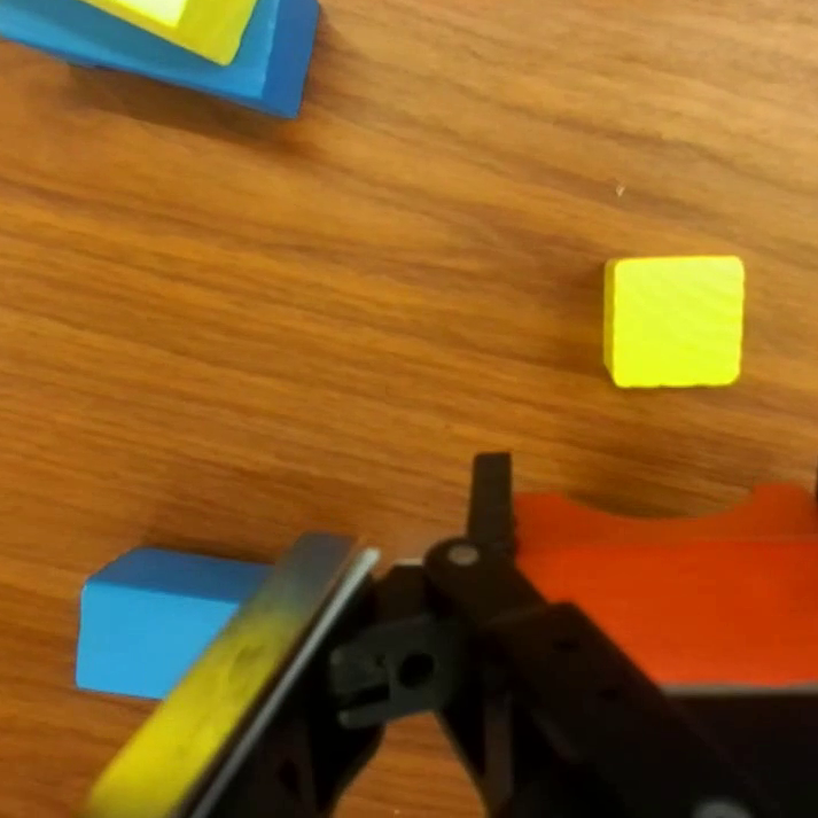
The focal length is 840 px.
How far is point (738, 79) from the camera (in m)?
0.210
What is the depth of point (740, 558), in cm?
14.8
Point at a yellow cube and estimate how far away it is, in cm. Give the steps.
Position in the image: (676, 322)
Edges: (604, 322), (744, 322)
Apparent size = 744 - 604 = 140 px
Actual size: about 3.2 cm
Distance = focal length * actual size / apparent size = 840 * 3.2 / 140 = 19.2 cm
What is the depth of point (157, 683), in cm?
20.8
